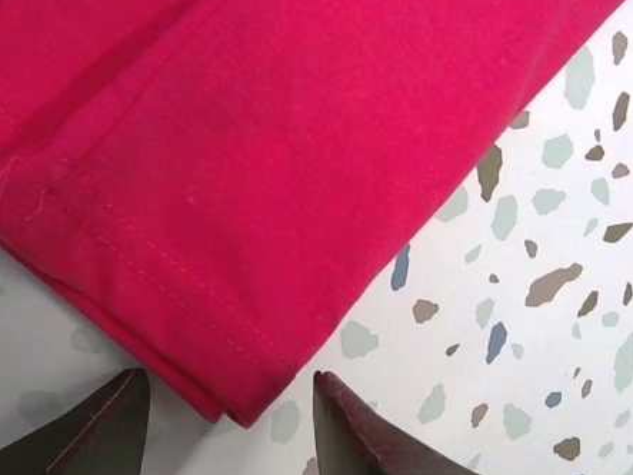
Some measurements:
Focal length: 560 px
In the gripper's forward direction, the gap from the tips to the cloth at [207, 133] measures four centimetres.
